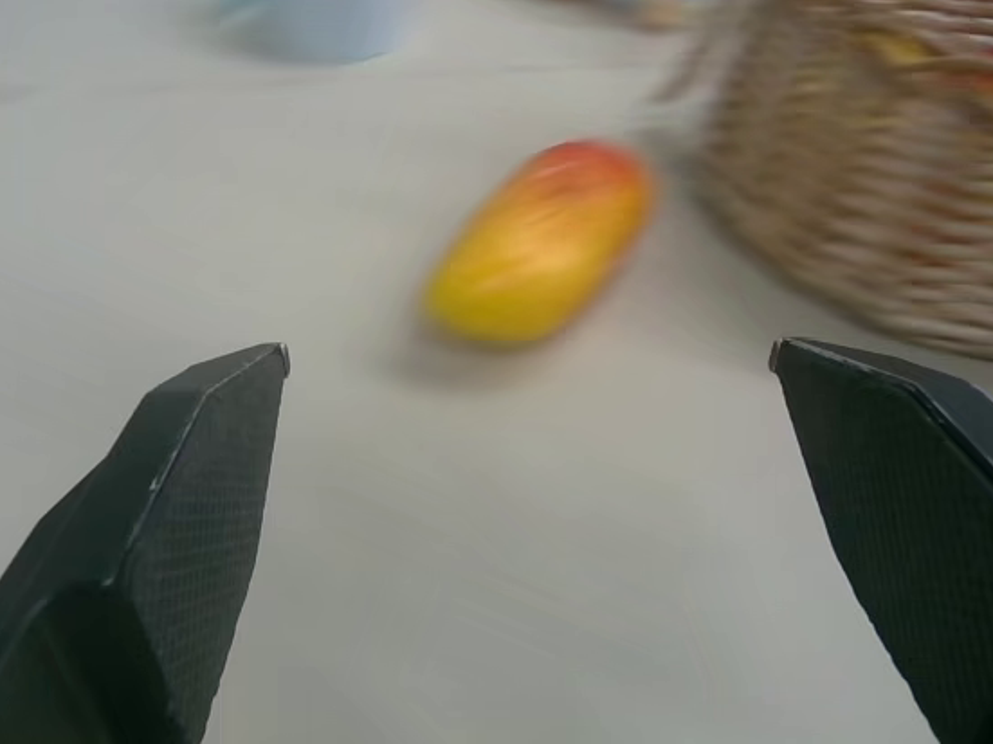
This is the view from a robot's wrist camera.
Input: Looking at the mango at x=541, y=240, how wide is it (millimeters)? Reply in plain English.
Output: The mango at x=541, y=240 measures 52 millimeters across.
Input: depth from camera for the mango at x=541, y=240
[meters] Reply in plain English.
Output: The estimated depth of the mango at x=541, y=240 from the camera is 0.239 meters.
